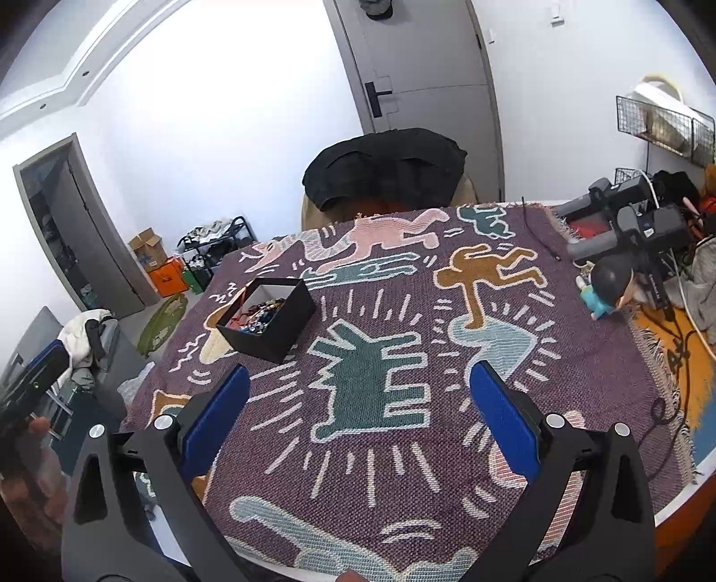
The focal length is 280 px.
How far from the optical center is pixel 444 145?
0.694 m

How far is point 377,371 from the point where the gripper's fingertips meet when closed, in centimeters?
19.7

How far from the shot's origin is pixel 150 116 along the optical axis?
4.481 ft

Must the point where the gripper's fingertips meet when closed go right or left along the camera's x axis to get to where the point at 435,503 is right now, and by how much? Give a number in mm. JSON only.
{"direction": "right", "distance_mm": 67}

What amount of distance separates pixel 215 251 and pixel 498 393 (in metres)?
2.228

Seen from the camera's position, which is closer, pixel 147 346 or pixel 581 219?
pixel 581 219

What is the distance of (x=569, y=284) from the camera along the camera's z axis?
0.323 meters

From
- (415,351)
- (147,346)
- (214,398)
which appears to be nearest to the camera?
(214,398)

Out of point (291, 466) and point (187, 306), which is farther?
point (187, 306)

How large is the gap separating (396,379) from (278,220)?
1890mm

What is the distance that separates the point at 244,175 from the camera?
1.746 m

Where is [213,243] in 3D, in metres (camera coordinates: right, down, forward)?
(-1.118, -0.336, 1.901)

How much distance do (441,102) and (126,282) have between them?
3272 millimetres

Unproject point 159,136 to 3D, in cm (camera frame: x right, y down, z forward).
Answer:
(-155.9, -117.9, 148.9)

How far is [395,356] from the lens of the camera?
0.326m

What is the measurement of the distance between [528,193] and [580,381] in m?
1.449

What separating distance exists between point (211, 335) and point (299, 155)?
5.074ft

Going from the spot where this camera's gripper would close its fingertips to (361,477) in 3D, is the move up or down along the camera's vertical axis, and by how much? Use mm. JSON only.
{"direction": "down", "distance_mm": 145}

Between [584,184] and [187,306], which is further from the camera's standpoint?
[187,306]

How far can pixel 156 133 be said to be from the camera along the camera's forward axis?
4.818 ft

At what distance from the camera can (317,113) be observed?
1.470m

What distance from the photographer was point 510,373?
0.845ft

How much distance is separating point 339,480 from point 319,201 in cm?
67.3

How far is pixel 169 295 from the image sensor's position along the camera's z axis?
2.381 metres

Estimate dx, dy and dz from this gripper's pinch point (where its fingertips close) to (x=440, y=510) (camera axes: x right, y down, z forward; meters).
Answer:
(0.070, 0.158, 0.044)

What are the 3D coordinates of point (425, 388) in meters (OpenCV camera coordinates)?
(0.072, 0.111, 0.279)

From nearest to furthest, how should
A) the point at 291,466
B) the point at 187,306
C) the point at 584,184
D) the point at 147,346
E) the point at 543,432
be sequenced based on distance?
the point at 543,432 < the point at 291,466 < the point at 584,184 < the point at 147,346 < the point at 187,306
